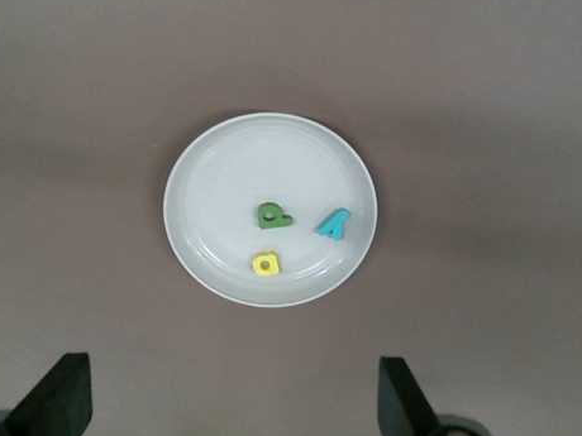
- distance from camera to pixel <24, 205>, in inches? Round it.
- Roughly 19in.
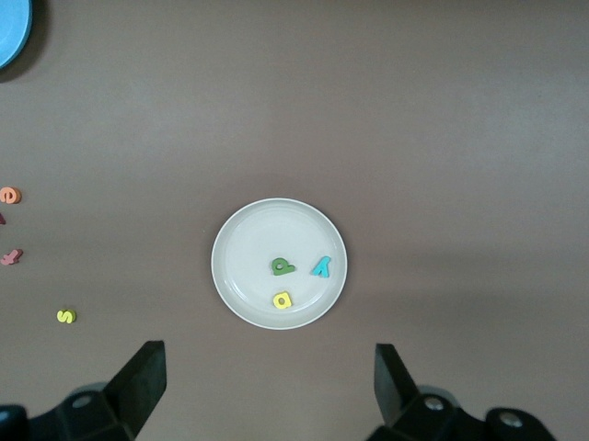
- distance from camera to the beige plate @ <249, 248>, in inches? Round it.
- Roughly 21in.
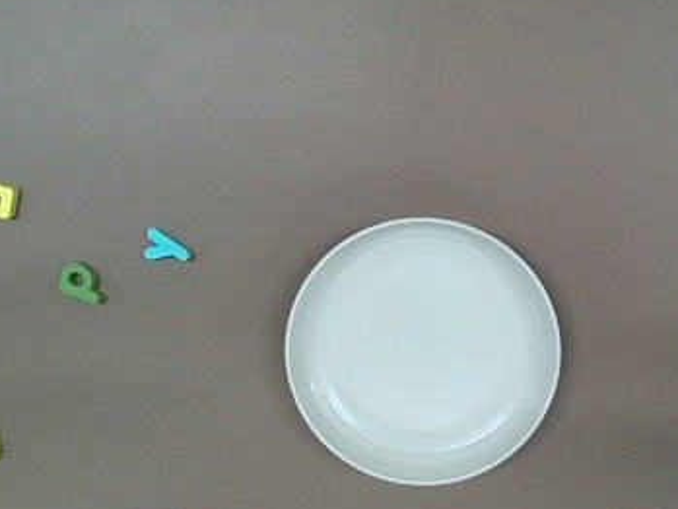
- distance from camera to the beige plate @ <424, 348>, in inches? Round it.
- Roughly 22in.
